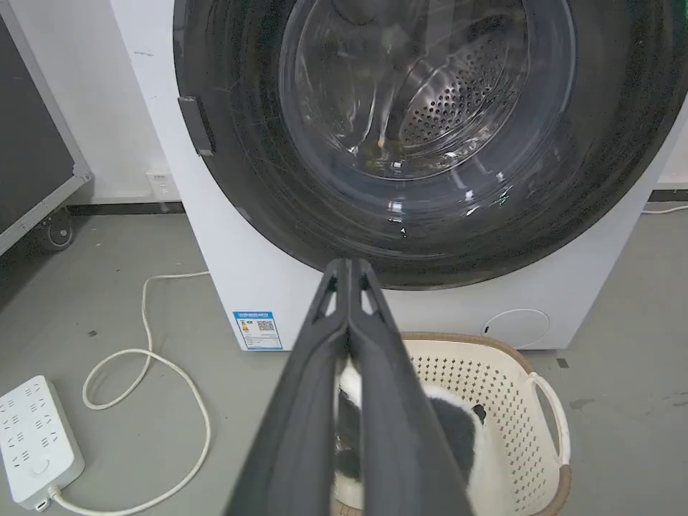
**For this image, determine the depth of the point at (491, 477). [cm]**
about 48.8 cm

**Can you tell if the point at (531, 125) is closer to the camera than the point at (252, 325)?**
yes

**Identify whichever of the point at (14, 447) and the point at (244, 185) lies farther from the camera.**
the point at (14, 447)

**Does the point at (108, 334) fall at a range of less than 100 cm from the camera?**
yes

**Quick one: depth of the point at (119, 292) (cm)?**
about 89.6 cm

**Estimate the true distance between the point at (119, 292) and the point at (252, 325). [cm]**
about 48.9 cm

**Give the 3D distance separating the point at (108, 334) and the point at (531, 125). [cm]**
about 90.6 cm

